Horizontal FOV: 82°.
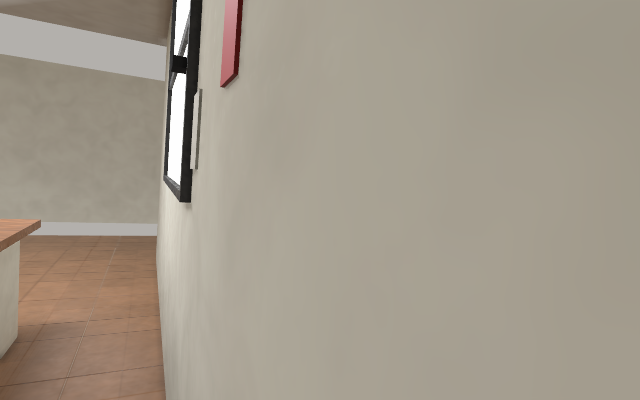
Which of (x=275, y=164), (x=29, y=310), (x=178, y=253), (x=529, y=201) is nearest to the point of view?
(x=529, y=201)

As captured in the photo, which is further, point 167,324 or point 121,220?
point 121,220

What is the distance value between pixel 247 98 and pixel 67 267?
4942 mm

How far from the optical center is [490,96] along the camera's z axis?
18.4 centimetres

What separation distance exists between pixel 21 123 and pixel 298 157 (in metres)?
8.800

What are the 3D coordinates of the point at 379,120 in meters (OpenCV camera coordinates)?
(0.044, -0.058, 0.273)

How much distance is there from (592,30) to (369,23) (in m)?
0.179

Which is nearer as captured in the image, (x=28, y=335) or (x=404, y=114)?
(x=404, y=114)

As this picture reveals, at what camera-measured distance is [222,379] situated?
0.738m

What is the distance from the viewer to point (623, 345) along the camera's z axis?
0.129 metres

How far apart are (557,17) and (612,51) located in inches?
1.19

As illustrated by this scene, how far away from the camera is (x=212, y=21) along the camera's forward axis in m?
1.100

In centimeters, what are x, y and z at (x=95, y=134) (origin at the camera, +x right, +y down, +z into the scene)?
(-456.7, -133.2, 754.6)

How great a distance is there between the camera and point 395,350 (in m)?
0.243

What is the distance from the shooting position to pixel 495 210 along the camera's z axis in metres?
0.178

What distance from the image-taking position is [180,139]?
1909 mm

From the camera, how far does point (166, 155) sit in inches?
117.32

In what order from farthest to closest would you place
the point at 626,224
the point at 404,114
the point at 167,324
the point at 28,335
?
the point at 28,335 > the point at 167,324 > the point at 404,114 > the point at 626,224

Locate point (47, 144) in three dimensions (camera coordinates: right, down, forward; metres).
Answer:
(-5.311, -1.082, 7.230)

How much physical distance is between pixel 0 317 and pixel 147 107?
6.355 meters

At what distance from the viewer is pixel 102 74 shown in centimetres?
749.8

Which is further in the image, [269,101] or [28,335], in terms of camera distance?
[28,335]

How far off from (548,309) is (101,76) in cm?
898.1
